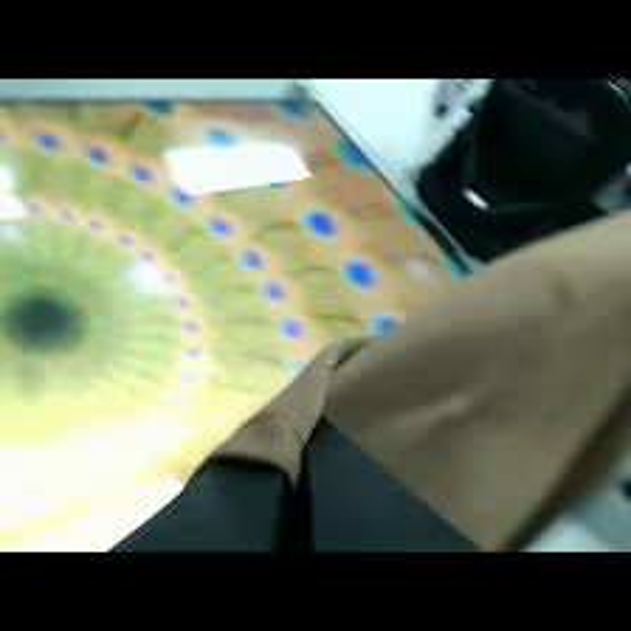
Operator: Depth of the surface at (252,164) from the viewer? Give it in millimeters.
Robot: 1110 mm.
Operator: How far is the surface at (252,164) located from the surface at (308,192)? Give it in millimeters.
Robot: 105 mm.
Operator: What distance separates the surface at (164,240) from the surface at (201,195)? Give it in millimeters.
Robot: 125 mm.
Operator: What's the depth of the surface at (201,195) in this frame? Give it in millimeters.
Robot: 1002 mm.
